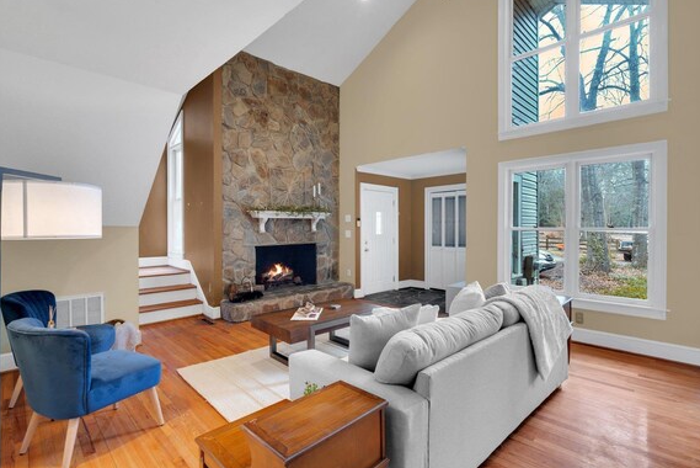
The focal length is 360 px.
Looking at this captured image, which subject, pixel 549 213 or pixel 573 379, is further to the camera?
pixel 549 213

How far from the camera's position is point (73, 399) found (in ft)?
6.47

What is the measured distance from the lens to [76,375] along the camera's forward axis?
1959 mm

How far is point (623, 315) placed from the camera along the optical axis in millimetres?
3751

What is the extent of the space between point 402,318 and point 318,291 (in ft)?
12.9

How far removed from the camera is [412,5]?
18.0 ft

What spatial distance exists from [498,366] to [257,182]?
4435 millimetres

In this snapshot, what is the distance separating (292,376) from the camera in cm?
196

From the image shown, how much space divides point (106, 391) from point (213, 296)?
3.06 m

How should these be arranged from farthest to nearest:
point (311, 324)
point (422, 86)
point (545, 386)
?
point (422, 86), point (311, 324), point (545, 386)

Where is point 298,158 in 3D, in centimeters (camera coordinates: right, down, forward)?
(-86, -126, 604)

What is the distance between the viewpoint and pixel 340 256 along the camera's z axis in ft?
21.8

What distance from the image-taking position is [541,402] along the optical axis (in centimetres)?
264

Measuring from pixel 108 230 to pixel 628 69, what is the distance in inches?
220

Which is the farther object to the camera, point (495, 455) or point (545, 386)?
point (545, 386)

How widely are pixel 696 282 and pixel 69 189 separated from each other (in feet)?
15.7

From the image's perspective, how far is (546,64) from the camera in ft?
14.1

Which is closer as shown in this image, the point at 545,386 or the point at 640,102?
the point at 545,386

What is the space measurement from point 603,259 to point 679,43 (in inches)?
84.3

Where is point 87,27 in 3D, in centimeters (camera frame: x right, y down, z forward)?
(-155, -122, 214)

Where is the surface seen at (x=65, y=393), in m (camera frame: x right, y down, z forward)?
(-1.52, 0.85, 1.97)

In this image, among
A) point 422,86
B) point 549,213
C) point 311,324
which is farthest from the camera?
point 422,86

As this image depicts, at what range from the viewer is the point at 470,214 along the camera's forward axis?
15.9 ft
